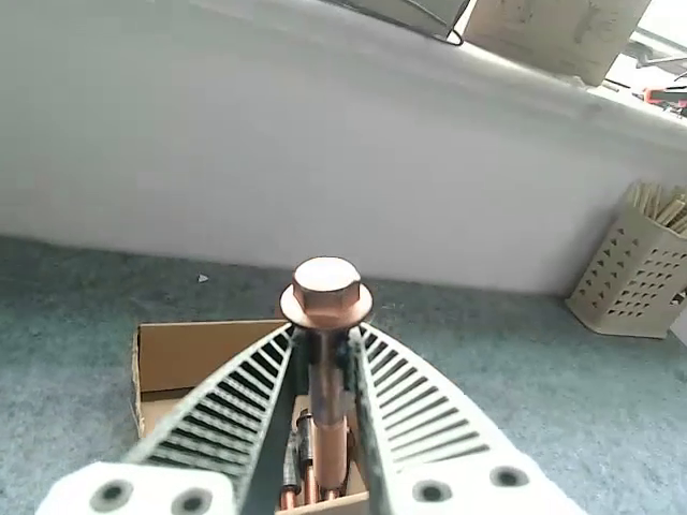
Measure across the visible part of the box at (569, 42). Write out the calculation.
True size ≈ 16.6 cm
Endpoints: (473, 42), (626, 42)
Apparent size = 626 - 473 = 153 px
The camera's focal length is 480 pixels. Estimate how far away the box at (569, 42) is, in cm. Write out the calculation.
Distance = focal length * true size / apparent size = 480 * 16.6 / 153 = 52.1 cm
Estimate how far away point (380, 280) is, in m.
0.589
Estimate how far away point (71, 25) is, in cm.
37.4
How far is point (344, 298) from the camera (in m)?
0.112
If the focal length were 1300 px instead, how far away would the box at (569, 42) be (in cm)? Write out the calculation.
Distance = focal length * true size / apparent size = 1300 * 16.6 / 153 = 141.0 cm
